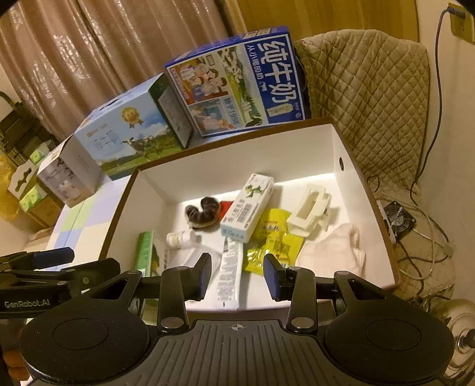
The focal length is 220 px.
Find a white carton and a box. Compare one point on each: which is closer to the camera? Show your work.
White carton: pixel (240, 221), depth: about 29.7 cm
Box: pixel (236, 83), depth: about 43.1 cm
Depths: 29.7 < 43.1
Closer to the camera: white carton
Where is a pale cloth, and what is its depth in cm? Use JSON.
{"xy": [338, 252], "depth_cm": 22.9}
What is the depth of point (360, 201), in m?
0.233
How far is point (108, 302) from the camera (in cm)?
6.0
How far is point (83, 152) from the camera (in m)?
0.591
